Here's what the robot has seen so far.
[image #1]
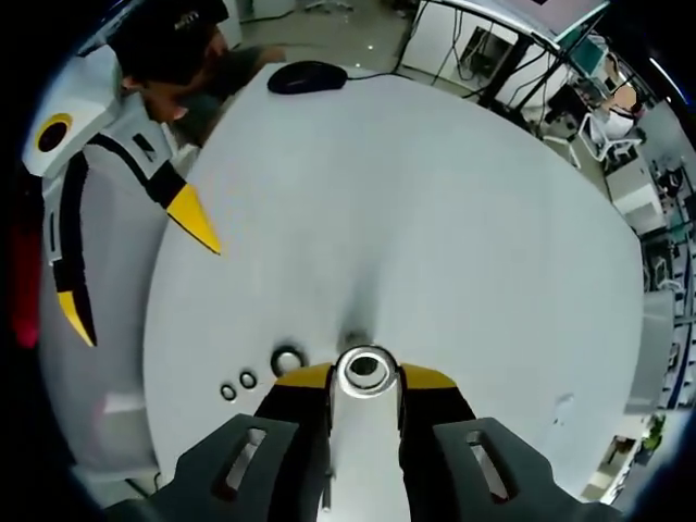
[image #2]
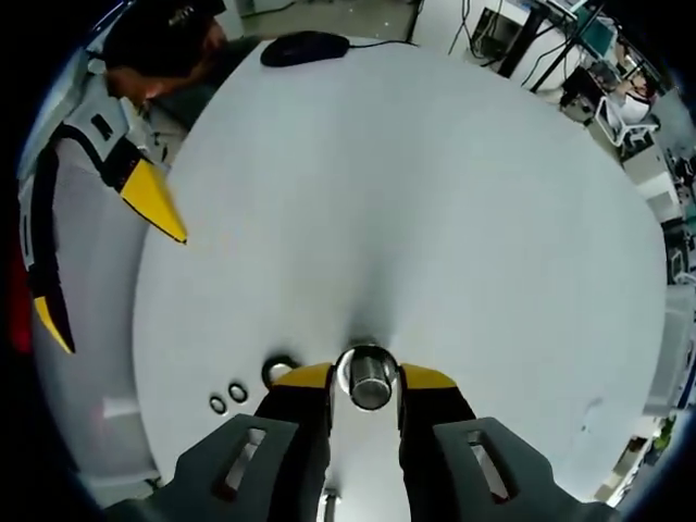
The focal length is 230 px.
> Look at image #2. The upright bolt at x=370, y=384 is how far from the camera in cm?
about 9.2 centimetres
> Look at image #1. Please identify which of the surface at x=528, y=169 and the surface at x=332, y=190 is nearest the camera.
the surface at x=332, y=190
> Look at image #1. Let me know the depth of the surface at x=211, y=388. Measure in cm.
about 17.2 centimetres
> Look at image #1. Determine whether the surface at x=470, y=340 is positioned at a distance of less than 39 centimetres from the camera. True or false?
true
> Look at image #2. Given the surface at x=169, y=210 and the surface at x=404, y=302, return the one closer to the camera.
the surface at x=169, y=210
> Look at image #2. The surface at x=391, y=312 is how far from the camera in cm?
about 15.5 centimetres
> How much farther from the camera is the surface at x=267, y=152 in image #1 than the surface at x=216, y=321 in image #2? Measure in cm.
6.6 centimetres
